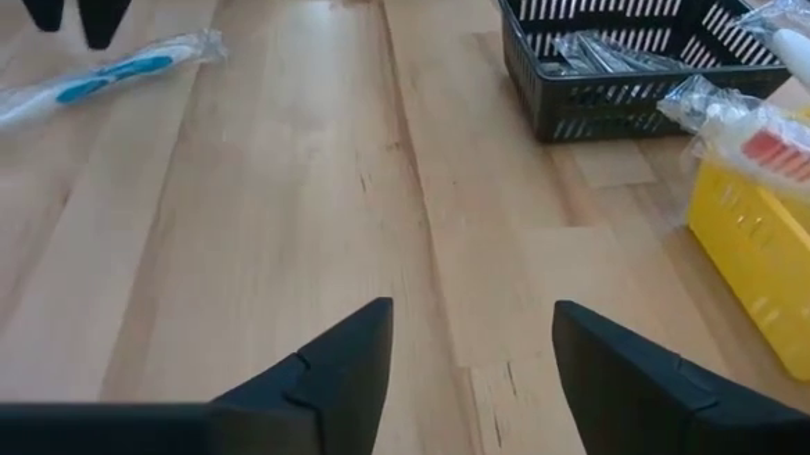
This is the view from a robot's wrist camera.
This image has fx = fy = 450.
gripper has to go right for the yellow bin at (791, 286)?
Yes
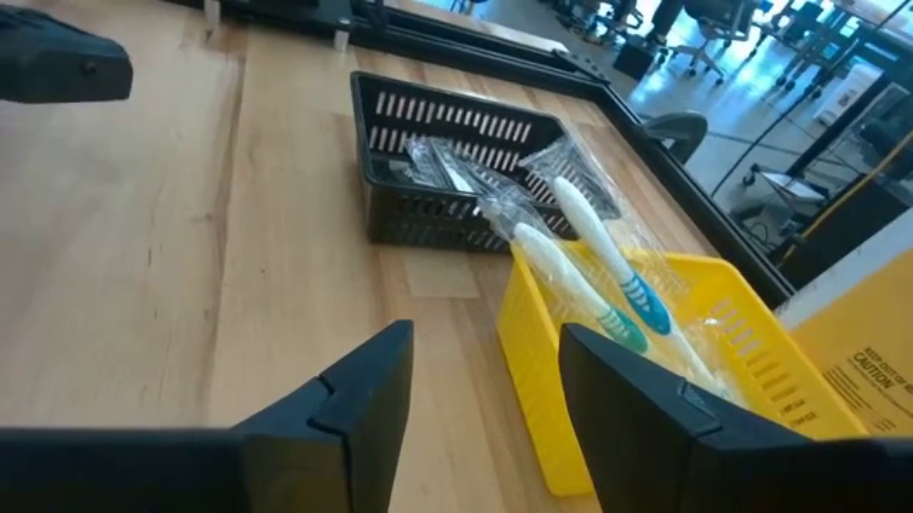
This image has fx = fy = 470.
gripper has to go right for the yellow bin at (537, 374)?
Yes
